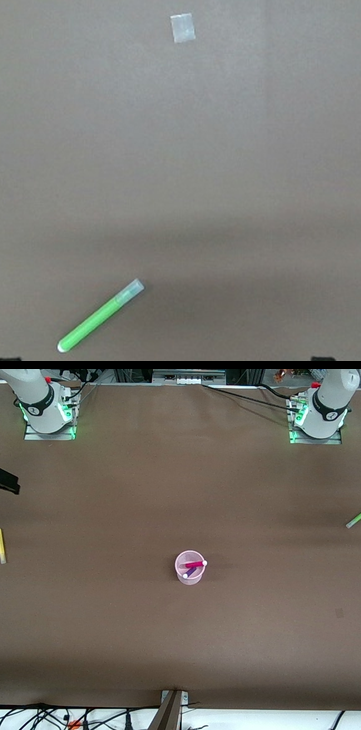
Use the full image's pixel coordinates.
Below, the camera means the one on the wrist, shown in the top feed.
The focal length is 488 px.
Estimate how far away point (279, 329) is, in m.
0.60
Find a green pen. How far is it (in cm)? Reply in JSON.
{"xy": [100, 317], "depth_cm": 59.1}
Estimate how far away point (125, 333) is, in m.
0.60
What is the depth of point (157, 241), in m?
0.58
